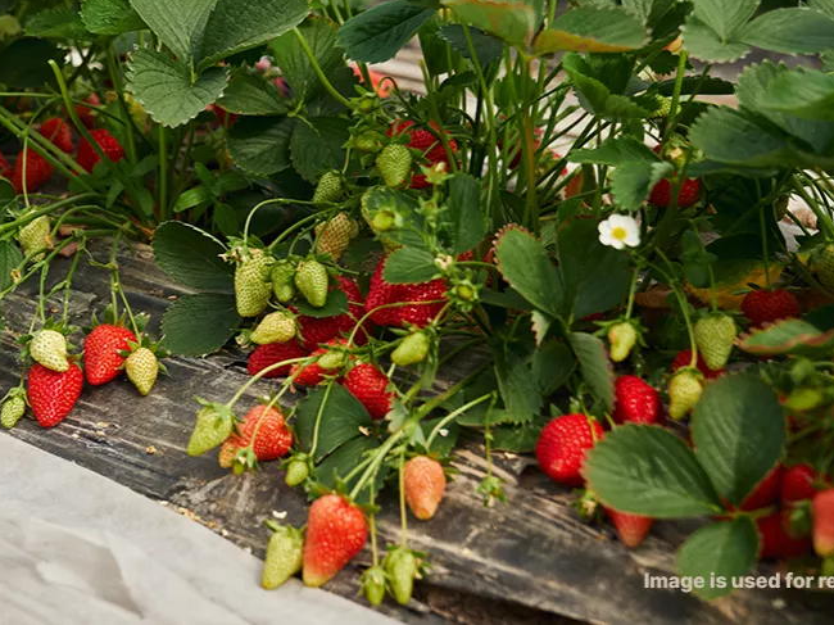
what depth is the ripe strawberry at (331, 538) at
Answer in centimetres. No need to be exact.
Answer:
80 cm
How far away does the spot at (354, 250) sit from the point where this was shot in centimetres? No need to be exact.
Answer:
95 cm
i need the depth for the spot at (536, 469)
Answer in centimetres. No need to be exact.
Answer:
85 cm
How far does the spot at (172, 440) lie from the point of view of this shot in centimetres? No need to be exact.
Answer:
92 cm
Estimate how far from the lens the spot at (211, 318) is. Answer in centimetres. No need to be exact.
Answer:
96 cm
